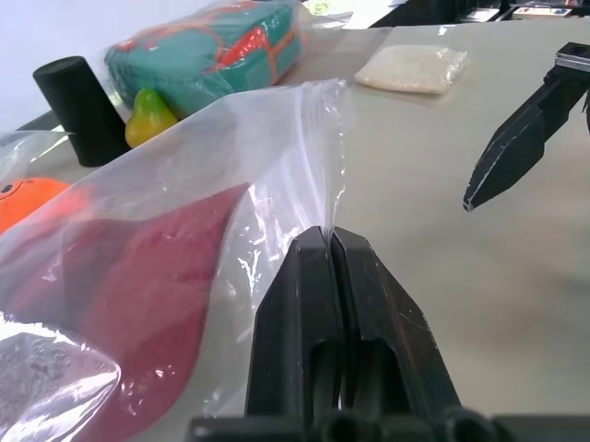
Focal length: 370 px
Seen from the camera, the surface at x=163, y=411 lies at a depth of 15.2 cm.
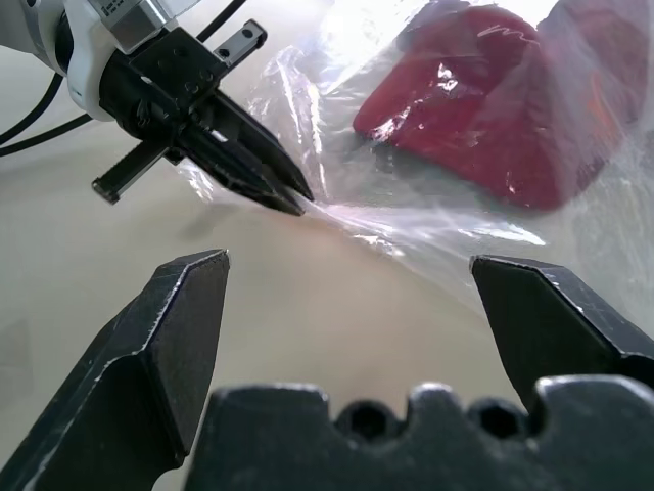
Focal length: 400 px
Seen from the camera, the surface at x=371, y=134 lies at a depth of 24.5 cm.
